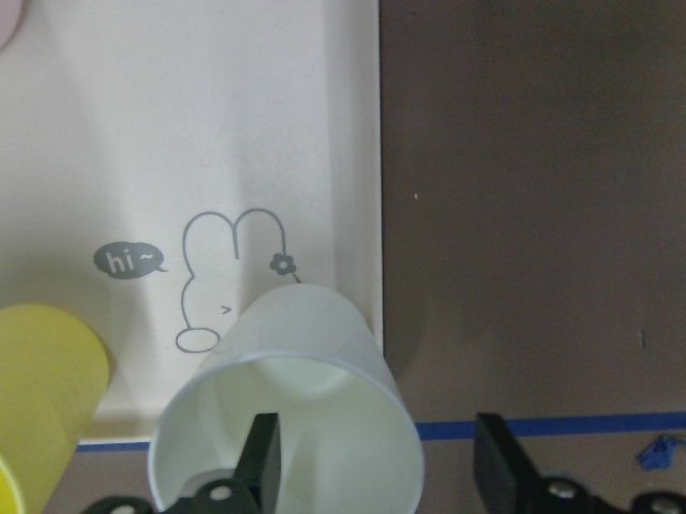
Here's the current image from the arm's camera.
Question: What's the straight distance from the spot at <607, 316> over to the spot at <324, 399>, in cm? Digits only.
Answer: 13.0

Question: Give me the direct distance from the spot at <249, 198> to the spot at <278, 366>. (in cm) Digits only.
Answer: 7.6

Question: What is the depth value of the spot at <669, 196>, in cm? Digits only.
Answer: 20.4

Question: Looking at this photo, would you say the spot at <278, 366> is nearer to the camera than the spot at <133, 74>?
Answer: no

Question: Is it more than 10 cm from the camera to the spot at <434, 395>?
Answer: yes

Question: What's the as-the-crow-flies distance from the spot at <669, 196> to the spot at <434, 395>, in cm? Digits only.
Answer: 13.0

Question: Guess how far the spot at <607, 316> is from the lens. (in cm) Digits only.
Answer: 21.9

